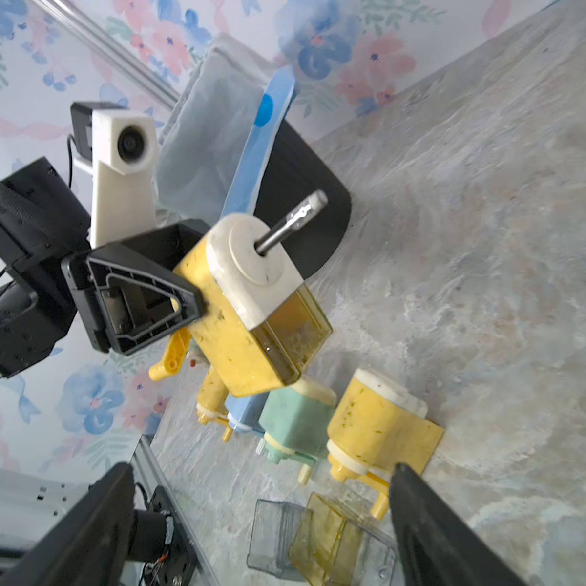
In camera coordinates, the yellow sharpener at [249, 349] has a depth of 17 cm.
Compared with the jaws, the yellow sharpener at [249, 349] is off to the left.
